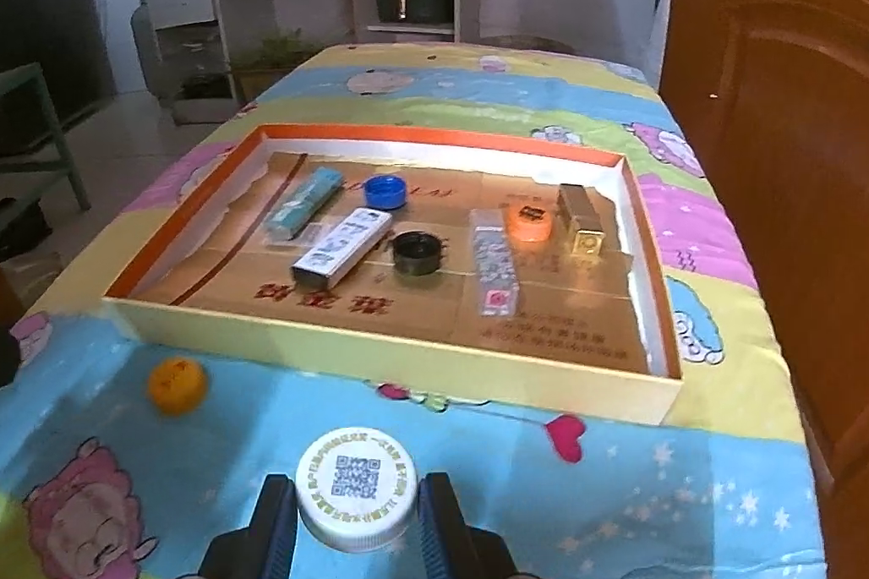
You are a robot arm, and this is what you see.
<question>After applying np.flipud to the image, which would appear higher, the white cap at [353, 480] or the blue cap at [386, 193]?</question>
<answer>The white cap.</answer>
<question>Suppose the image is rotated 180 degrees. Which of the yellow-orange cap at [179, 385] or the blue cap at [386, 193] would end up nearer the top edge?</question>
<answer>The yellow-orange cap.</answer>
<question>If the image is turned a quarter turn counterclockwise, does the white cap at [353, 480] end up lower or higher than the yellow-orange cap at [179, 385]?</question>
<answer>Higher.</answer>
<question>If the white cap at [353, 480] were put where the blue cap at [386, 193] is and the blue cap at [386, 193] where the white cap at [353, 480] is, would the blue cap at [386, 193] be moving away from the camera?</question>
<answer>No.</answer>
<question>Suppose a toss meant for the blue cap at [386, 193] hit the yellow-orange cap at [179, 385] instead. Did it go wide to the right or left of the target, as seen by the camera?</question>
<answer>Left.</answer>
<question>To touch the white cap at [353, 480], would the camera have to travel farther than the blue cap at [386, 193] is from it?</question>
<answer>No.</answer>
